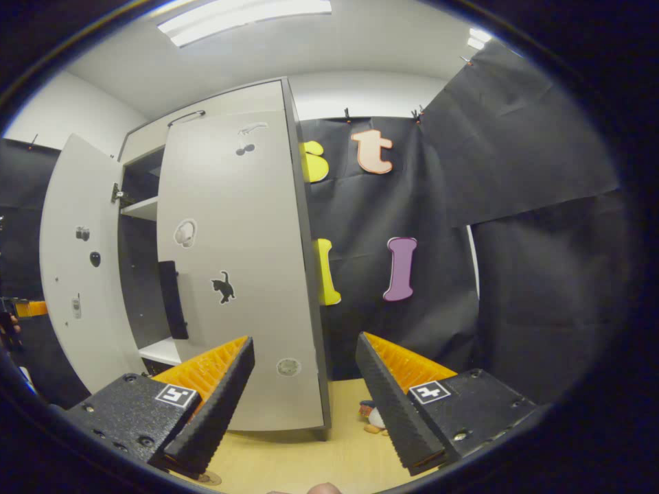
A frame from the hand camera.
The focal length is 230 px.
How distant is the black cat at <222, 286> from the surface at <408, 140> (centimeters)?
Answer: approx. 113.4 centimeters
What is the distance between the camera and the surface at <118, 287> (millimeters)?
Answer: approx. 341 millimeters
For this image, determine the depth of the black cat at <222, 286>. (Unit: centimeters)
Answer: approx. 34.7 centimeters
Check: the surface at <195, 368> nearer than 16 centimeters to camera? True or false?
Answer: true
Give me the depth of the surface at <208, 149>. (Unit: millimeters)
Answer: approx. 362 millimeters
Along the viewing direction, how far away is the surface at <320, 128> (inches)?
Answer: approx. 39.4 inches
